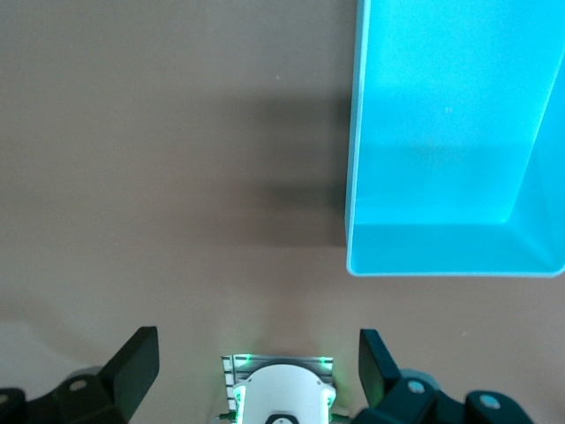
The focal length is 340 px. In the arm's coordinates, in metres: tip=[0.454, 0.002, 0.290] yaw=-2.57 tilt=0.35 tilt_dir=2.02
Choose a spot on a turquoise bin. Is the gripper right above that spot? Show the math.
Turquoise bin: at (455, 174)
Spot straight below the gripper: (283, 156)
Gap right in the image ≈ 0.217 m
Gap up in the image ≈ -0.022 m
Image right, in the arm's axes = (cos(yaw), sin(yaw)) = (cos(-2.57), sin(-2.57)) = (-0.841, -0.541)
Image up, in the arm's axes = (-sin(yaw), cos(yaw)) = (0.541, -0.841)
Move = gap right × image right + gap up × image up = 0.217 × (-0.841, -0.541) + (-0.022) × (0.541, -0.841) = (-0.194, -0.099) m
Target = tip + move = (0.454, 0.002) + (-0.194, -0.099) = (0.260, -0.097) m
Distance to move = √((-0.194)² + (-0.099)²) = 0.218 m
Lined up (within 0.02 m)? 0.218 ≥ 0.02, so no
